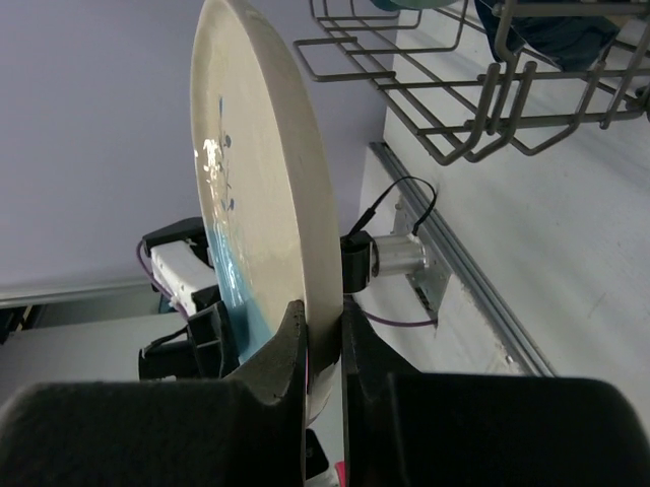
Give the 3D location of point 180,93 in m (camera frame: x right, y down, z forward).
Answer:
(-0.259, -0.263, 0.685)

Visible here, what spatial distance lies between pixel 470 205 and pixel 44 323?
3.51 meters

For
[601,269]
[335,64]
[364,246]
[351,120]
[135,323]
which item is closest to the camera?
[601,269]

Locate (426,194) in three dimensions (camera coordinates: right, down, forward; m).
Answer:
(0.147, -0.079, 0.611)

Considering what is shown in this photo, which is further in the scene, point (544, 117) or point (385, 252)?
point (385, 252)

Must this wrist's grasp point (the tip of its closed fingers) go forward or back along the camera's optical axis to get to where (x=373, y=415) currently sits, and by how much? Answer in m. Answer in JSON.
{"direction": "back", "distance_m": 0.105}

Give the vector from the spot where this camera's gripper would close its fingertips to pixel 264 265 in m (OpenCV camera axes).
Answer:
(-0.033, -0.013, 0.066)

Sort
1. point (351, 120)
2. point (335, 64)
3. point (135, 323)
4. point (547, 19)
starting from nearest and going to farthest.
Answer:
point (547, 19) → point (335, 64) → point (351, 120) → point (135, 323)

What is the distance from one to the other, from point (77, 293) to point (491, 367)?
89.4 cm

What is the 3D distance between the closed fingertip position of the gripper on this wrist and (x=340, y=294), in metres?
0.03

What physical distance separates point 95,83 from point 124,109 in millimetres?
54

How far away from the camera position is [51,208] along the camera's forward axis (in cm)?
77.1

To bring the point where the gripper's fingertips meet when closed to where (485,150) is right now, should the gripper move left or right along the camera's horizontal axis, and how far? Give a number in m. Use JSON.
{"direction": "right", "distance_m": 0.091}

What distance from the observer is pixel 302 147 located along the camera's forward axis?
0.11 m

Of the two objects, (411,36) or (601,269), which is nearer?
(601,269)

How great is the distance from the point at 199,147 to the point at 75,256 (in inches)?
28.62

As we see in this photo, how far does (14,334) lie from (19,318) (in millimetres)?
125

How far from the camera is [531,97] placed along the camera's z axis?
370 millimetres

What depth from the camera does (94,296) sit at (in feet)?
3.04

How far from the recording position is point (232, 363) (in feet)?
0.93

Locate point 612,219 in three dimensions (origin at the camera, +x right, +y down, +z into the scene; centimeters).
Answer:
(21.5, -2.0, 30.1)

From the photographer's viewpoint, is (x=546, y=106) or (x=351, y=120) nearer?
(x=546, y=106)

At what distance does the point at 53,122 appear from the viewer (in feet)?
2.20

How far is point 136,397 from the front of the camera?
0.109 feet

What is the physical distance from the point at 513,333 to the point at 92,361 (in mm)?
3012

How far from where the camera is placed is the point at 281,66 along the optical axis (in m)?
0.12

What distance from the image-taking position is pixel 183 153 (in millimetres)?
754
